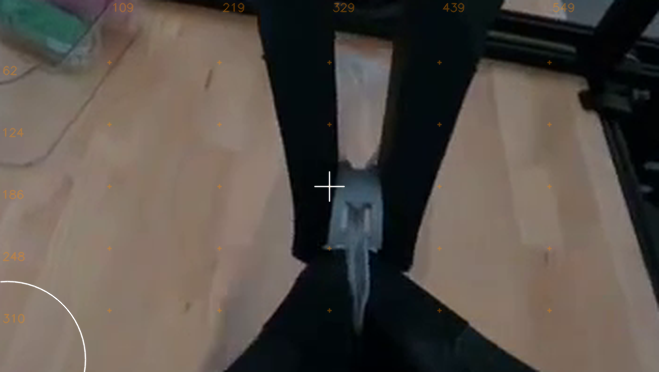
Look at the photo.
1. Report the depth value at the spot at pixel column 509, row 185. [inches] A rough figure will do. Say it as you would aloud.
twenty-three inches
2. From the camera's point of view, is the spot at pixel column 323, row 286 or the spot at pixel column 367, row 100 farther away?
the spot at pixel column 367, row 100
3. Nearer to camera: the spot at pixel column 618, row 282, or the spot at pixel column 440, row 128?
the spot at pixel column 440, row 128
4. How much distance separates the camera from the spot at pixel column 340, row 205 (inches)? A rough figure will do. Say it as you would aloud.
four inches
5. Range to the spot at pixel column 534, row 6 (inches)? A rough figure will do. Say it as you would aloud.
thirty-one inches
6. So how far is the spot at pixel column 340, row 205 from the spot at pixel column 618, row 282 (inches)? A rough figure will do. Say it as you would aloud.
twenty inches
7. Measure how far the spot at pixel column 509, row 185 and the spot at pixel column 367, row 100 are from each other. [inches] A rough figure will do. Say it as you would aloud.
six inches
